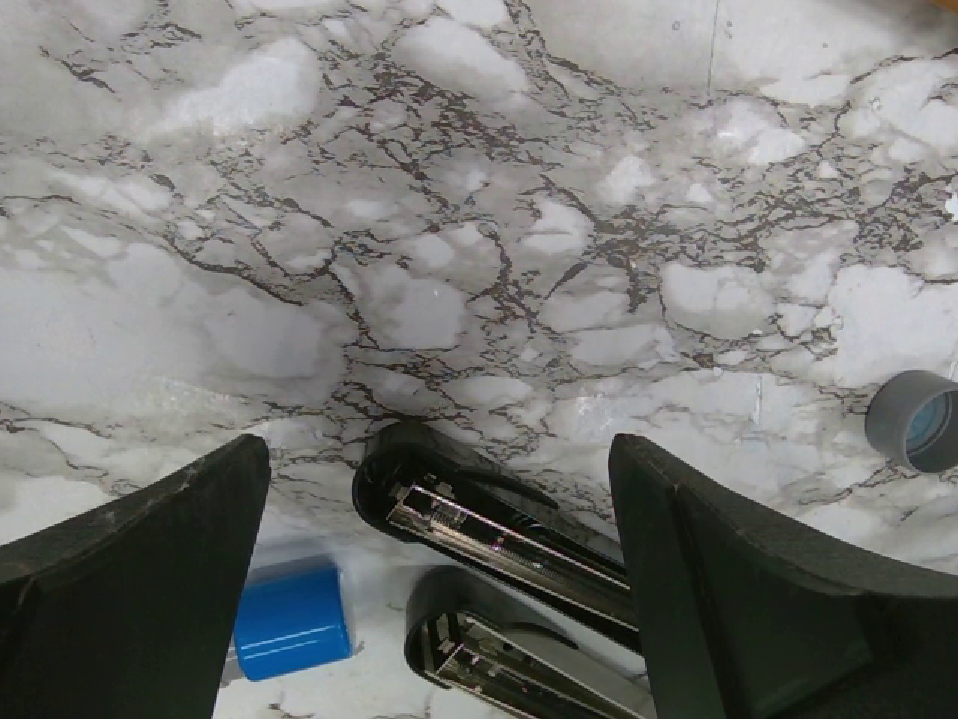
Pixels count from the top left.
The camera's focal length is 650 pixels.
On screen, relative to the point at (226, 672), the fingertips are higher.
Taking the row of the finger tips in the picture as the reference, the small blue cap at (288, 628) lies below it.
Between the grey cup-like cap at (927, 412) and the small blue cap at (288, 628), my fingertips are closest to the small blue cap.
